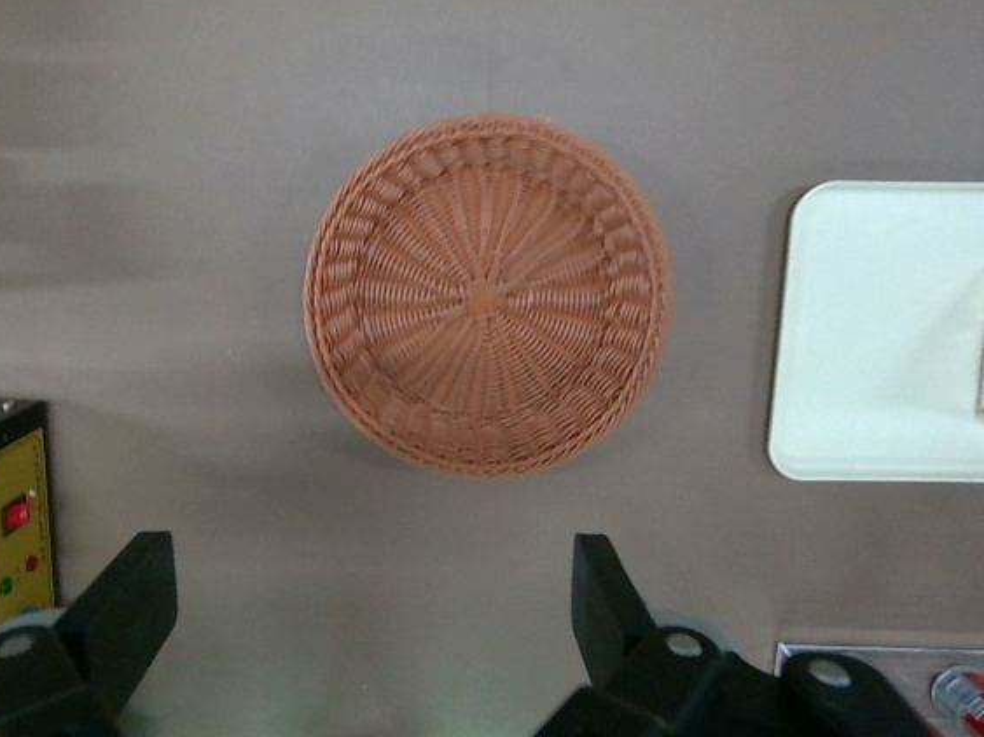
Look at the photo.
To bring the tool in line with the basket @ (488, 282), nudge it right.
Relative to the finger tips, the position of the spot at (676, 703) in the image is lower.
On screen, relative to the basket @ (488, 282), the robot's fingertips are lower.
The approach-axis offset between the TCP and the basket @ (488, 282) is 42.7 cm.
